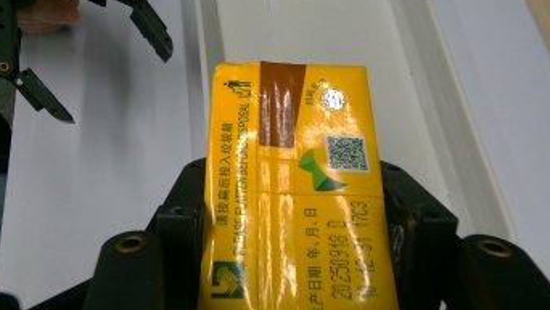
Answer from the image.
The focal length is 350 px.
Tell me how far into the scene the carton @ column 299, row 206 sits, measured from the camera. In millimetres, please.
81
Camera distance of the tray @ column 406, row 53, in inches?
13.4
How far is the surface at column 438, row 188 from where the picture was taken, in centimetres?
29.6
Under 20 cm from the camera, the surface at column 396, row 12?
nope
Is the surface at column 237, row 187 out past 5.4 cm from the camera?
yep
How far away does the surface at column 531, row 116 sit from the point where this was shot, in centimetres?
33.2
